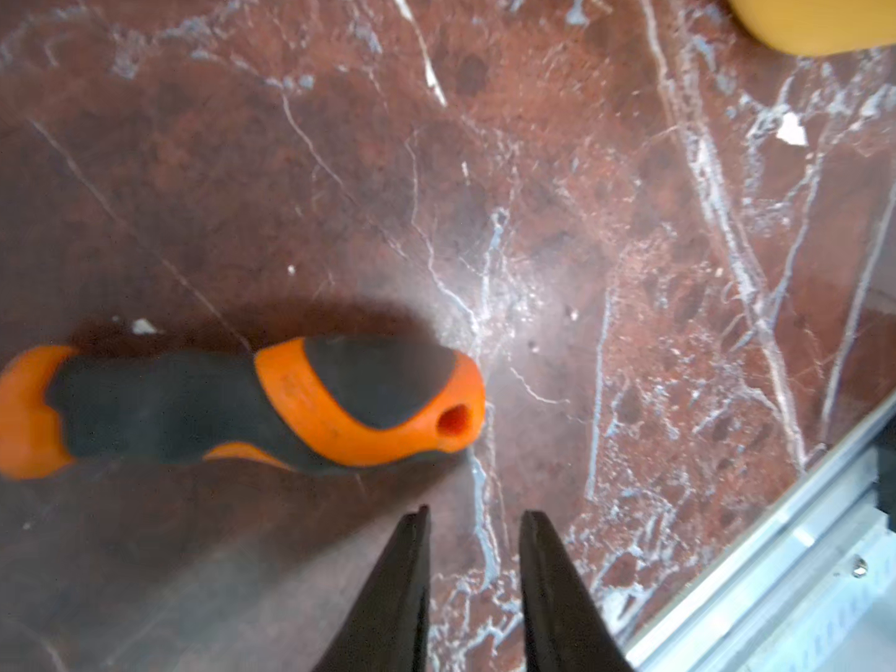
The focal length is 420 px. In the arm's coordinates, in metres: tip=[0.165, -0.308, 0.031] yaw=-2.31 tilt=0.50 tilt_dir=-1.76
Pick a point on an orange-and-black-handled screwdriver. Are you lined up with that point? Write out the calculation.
Orange-and-black-handled screwdriver: at (236, 405)
Going straight down, the gripper lands at: (441, 480)
Offset right in the picture ~ -0.043 m
Offset up in the picture ~ 0.038 m
Picture right, in the arm's axes = (cos(yaw), sin(yaw)) = (cos(-2.31), sin(-2.31)) = (-0.674, -0.739)
Picture up, in the arm's axes = (-sin(yaw), cos(yaw)) = (0.739, -0.674)
Move = offset right * picture right + offset up * picture up = -0.043 * (-0.674, -0.739) + 0.038 * (0.739, -0.674) = (0.057, 0.006) m
New position = tip + move = (0.165, -0.308) + (0.057, 0.006) = (0.222, -0.302) m
Length of the move = sqrt(0.057**2 + 0.006**2) = 0.057 m
Lined up (within 0.02 m)? 0.057 >= 0.02, so no
